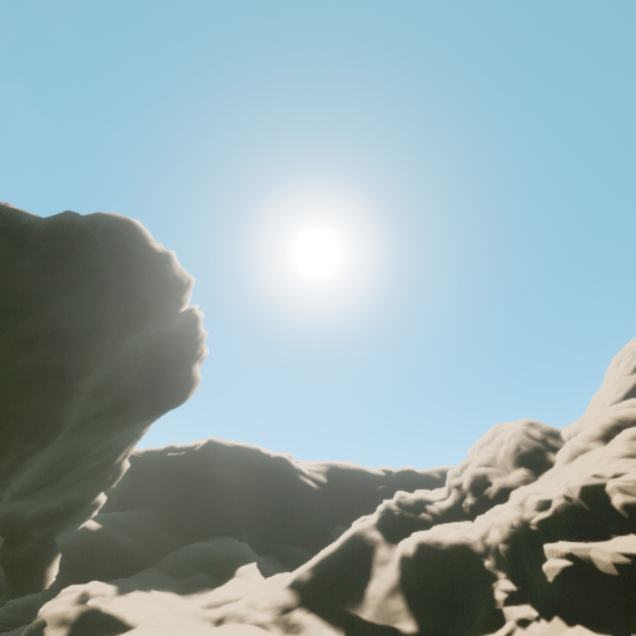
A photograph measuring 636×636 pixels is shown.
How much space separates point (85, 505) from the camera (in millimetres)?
26989

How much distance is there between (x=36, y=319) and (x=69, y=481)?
1286 centimetres

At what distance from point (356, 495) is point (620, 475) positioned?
42680 mm

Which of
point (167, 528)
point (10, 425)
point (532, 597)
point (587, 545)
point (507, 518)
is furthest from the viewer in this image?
point (167, 528)

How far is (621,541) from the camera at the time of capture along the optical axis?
15399 millimetres

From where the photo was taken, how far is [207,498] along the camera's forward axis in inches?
1880

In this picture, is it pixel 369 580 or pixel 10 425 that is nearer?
pixel 10 425

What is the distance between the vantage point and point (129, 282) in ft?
66.1

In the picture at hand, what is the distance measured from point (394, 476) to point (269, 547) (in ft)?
84.9

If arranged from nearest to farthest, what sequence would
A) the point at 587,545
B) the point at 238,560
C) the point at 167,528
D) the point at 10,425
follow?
the point at 10,425
the point at 587,545
the point at 238,560
the point at 167,528

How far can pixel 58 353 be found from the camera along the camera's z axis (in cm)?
1569

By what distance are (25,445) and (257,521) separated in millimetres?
38503

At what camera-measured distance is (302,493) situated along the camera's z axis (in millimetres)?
51683

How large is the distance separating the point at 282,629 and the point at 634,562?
19802mm

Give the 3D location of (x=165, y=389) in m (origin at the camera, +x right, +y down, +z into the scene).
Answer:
(-8.87, 4.23, 23.41)

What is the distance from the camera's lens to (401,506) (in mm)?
33479

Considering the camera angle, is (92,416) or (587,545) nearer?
(587,545)

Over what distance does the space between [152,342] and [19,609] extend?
2759 cm

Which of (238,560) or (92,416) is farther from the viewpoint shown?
(238,560)

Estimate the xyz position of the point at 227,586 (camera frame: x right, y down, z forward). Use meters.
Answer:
(-6.69, 19.81, 29.30)

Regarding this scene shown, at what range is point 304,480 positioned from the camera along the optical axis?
52.5 meters

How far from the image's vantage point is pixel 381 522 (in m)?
32.7

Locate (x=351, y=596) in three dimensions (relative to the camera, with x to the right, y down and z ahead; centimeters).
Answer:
(218, 1840, 2613)
